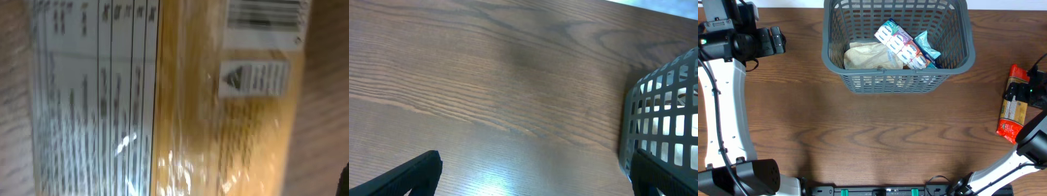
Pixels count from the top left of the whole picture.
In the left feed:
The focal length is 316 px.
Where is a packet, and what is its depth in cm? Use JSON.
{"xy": [163, 77], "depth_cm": 8.4}
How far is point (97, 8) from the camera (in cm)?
7.9
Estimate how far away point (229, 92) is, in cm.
8.9
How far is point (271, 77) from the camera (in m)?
0.091
